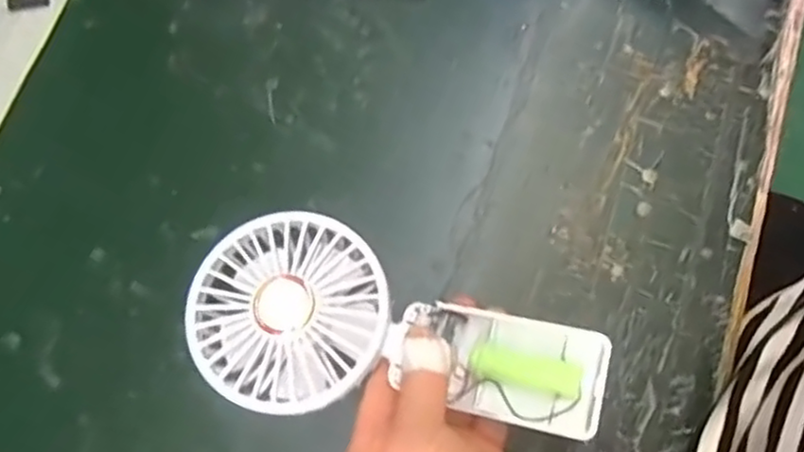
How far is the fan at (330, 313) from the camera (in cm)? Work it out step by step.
Edges: (183, 312), (611, 347)
Actual span: about 18.8 cm
Span in pixels = sqrt((611 - 183)^2 + (347 - 312)^2) = 429 px
Focal length: about 690 px
Depth = focal length * actual span / span in pixels = 690 * 18.8 / 429 = 30.2 cm
